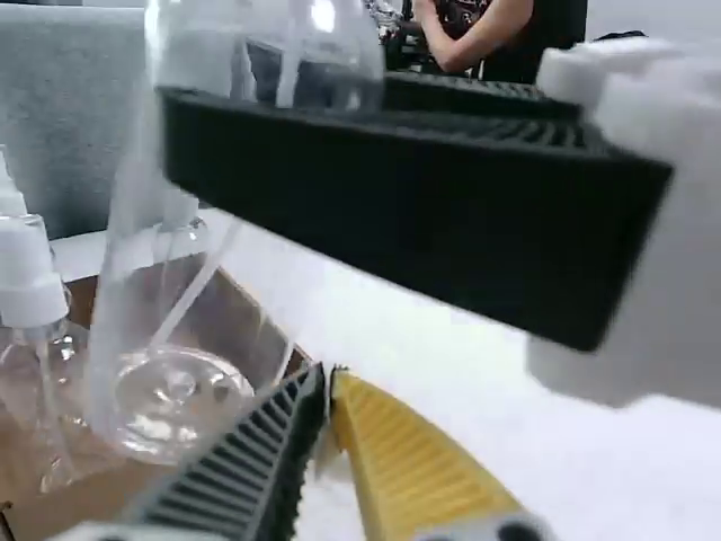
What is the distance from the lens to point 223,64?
86mm

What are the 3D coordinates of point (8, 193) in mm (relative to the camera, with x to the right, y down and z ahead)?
(-179, -40, 258)

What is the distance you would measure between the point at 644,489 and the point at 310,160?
320 mm

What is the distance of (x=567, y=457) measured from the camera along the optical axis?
312 millimetres

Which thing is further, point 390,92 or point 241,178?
point 390,92

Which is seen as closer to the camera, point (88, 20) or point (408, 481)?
point (408, 481)

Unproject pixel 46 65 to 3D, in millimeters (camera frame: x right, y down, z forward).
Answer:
(-248, -163, 401)

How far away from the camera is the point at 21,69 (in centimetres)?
39.0

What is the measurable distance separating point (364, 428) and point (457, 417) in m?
0.244

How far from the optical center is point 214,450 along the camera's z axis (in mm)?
92

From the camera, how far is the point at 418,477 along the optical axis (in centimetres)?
9.0

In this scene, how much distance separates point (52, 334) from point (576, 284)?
0.712ft

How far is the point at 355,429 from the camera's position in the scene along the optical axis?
0.342 feet

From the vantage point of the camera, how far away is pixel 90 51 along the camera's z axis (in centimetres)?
41.8

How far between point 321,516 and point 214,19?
247 millimetres

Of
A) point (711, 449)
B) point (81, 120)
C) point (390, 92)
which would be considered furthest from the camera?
point (81, 120)

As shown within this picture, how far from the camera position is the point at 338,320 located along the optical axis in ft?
1.341

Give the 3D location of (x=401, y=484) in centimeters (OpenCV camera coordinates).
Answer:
(0.7, 3.7, 8.9)

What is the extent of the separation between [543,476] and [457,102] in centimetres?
26.1

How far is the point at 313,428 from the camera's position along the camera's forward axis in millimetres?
114

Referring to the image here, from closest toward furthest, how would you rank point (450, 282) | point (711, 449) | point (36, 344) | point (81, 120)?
1. point (450, 282)
2. point (36, 344)
3. point (711, 449)
4. point (81, 120)

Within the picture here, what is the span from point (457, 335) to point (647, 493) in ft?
0.530

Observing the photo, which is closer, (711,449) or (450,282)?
(450,282)
